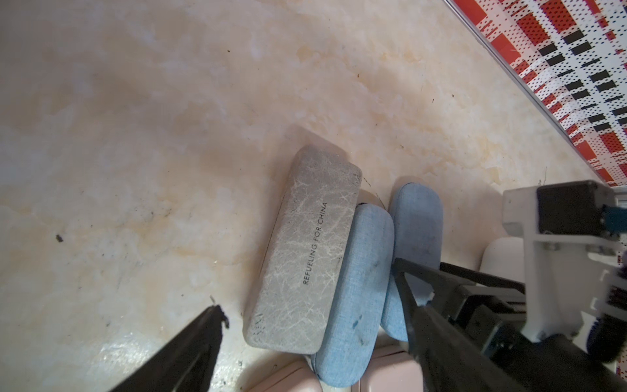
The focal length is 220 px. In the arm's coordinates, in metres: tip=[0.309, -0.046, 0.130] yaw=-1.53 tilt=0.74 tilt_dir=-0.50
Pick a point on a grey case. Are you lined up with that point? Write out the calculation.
Grey case: pixel (288, 306)
Spot straight below the gripper: (270, 279)
Gap right in the image ≈ 0.015 m
Gap up in the image ≈ -0.021 m
Image right, in the arm's axes = (cos(yaw), sin(yaw)) = (cos(-1.53), sin(-1.53)) = (0.041, -0.999)
Image up, in the arm's axes = (-sin(yaw), cos(yaw)) = (0.999, 0.041)
Move = gap right * image right + gap up * image up = 0.015 * (0.041, -0.999) + (-0.021) * (0.999, 0.041) = (-0.020, -0.016) m
Goal = tip + move = (0.309, -0.046) + (-0.020, -0.016) = (0.289, -0.062) m
Distance to move = sqrt((-0.020)^2 + (-0.016)^2) = 0.026 m
Lined up (within 0.02 m)? 0.026 >= 0.02, so no
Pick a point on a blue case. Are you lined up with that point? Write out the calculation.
Blue case: pixel (340, 360)
Spot straight below the gripper: (270, 279)
Gap right in the image ≈ 0.063 m
Gap up in the image ≈ -0.069 m
Image right, in the arm's axes = (cos(yaw), sin(yaw)) = (cos(-1.53), sin(-1.53)) = (0.041, -0.999)
Image up, in the arm's axes = (-sin(yaw), cos(yaw)) = (0.999, 0.041)
Move = gap right * image right + gap up * image up = 0.063 * (0.041, -0.999) + (-0.069) * (0.999, 0.041) = (-0.066, -0.066) m
Goal = tip + move = (0.309, -0.046) + (-0.066, -0.066) = (0.243, -0.112) m
Distance to move = sqrt((-0.066)^2 + (-0.066)^2) = 0.093 m
Lined up (within 0.02 m)? 0.093 >= 0.02, so no
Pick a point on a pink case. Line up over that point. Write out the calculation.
Pink case: pixel (393, 372)
Spot straight below the gripper: (270, 279)
Gap right in the image ≈ 0.124 m
Gap up in the image ≈ -0.094 m
Image right, in the arm's axes = (cos(yaw), sin(yaw)) = (cos(-1.53), sin(-1.53)) = (0.041, -0.999)
Image up, in the arm's axes = (-sin(yaw), cos(yaw)) = (0.999, 0.041)
Move = gap right * image right + gap up * image up = 0.124 * (0.041, -0.999) + (-0.094) * (0.999, 0.041) = (-0.089, -0.128) m
Goal = tip + move = (0.309, -0.046) + (-0.089, -0.128) = (0.220, -0.174) m
Distance to move = sqrt((-0.089)^2 + (-0.128)^2) = 0.156 m
Already lined up (within 0.02 m)? 0.156 >= 0.02, so no
